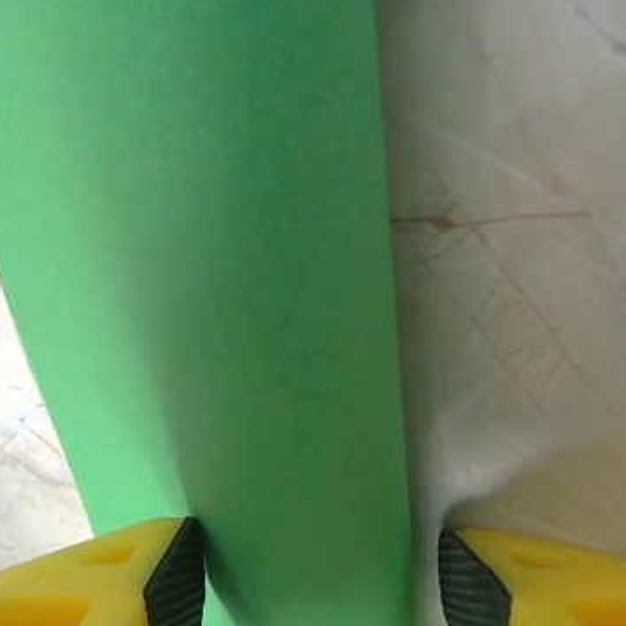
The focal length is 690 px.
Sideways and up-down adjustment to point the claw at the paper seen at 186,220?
16 millimetres to the left / 46 millimetres up
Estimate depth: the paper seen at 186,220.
74 millimetres
